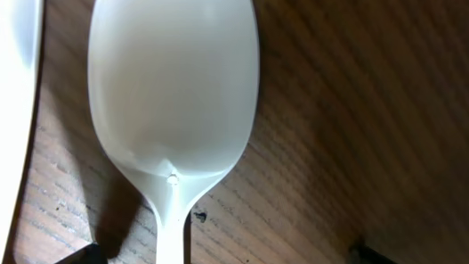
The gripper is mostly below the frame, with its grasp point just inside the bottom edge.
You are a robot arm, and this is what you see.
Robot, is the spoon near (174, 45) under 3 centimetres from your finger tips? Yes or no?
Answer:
no
